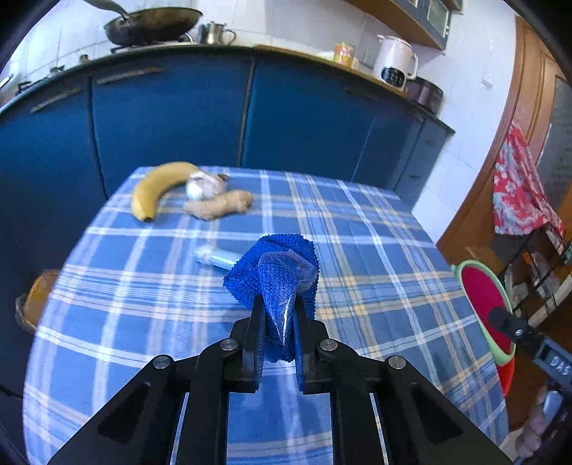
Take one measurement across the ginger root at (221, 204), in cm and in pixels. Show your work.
Actual size ≈ 9.1 cm
Endpoints: (186, 212), (253, 198)
Size in the image = sqrt((253 - 186)^2 + (212 - 198)^2) = 68 px
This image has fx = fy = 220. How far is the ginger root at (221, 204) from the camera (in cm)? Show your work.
Depth = focal length * actual size / size in the image = 220 * 9.1 / 68 = 29.4 cm
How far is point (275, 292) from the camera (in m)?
0.110
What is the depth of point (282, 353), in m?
0.107
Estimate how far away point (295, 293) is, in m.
0.111
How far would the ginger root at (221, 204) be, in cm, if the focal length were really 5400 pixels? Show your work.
Depth = focal length * actual size / size in the image = 5400 * 9.1 / 68 = 722.6 cm
